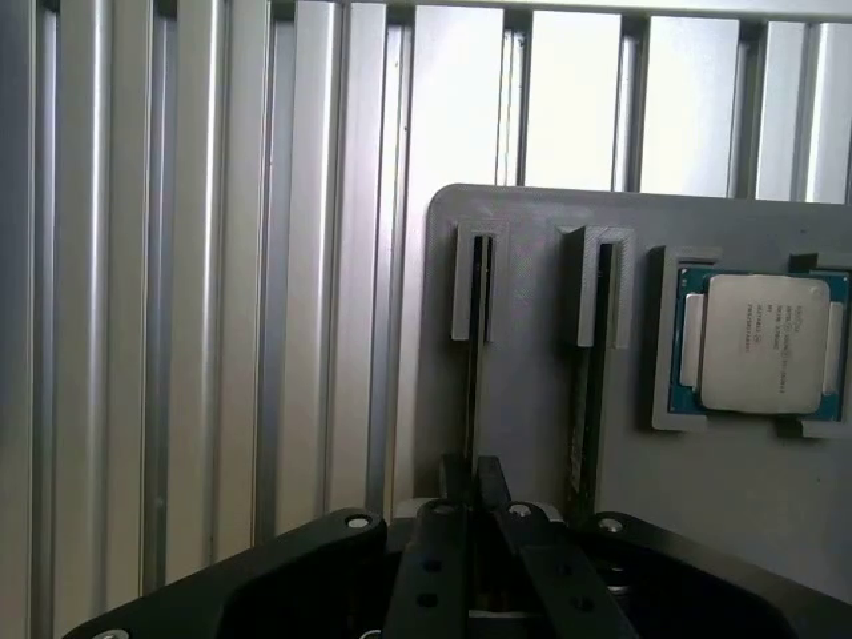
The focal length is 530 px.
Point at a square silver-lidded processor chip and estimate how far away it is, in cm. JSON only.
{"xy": [764, 320], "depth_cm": 15.9}
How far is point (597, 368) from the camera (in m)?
0.159
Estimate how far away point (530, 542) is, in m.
0.095
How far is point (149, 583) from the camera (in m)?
0.187
